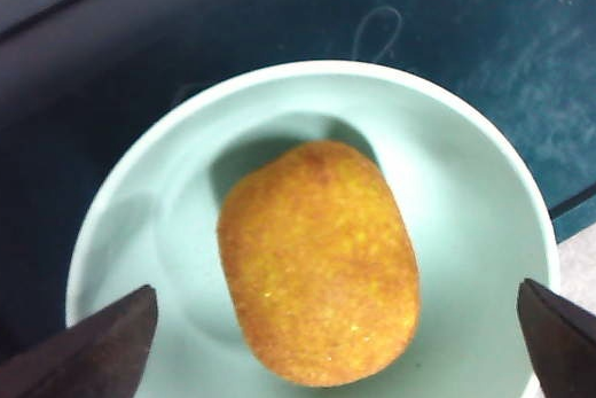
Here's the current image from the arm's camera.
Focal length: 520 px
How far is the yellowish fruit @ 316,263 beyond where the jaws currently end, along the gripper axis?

Roughly 0.7 inches.

